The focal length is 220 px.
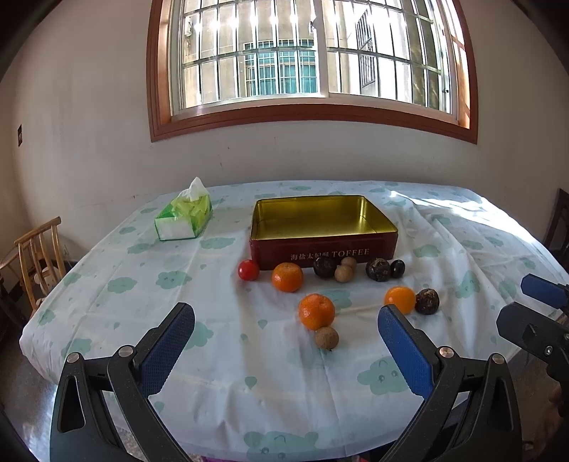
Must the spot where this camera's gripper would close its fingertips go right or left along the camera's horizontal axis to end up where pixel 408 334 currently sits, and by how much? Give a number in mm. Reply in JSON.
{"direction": "right", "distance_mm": 53}

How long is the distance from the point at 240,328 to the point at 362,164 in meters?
0.80

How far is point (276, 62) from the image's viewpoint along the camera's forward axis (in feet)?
2.58

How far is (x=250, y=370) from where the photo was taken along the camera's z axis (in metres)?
0.19

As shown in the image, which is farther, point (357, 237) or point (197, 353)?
point (357, 237)

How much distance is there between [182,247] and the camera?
39.8cm

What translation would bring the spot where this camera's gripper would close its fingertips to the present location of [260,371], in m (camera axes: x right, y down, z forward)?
(-0.024, 0.093, 0.054)

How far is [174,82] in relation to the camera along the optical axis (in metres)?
0.74

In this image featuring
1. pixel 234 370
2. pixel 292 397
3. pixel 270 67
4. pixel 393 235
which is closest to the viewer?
pixel 292 397

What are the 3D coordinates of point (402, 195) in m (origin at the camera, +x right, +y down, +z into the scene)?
(0.348, -0.136, 0.579)

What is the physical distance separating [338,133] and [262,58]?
1.829 ft

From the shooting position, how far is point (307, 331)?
0.752 ft

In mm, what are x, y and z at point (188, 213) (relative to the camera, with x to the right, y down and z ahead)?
(-199, -57, 416)

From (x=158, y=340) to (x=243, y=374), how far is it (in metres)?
0.14

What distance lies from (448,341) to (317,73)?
38.97 inches

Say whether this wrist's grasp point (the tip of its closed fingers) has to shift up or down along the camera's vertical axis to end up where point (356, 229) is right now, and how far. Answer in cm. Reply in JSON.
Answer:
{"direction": "up", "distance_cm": 5.8}

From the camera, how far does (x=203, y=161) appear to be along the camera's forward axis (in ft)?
2.74

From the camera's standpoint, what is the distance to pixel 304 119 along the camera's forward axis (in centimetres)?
73.3

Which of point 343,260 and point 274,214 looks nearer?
point 343,260

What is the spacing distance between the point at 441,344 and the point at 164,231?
51.2 centimetres

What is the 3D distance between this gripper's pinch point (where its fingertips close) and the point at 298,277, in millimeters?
150

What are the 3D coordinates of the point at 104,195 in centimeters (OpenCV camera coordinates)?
(-103.8, -25.6, 91.5)

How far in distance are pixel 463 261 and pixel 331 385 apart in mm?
296

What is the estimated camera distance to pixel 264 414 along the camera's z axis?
0.475 ft

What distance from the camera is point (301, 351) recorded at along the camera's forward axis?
20.6 cm

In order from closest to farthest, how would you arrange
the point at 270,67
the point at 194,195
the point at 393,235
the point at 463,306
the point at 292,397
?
the point at 292,397 → the point at 463,306 → the point at 393,235 → the point at 194,195 → the point at 270,67
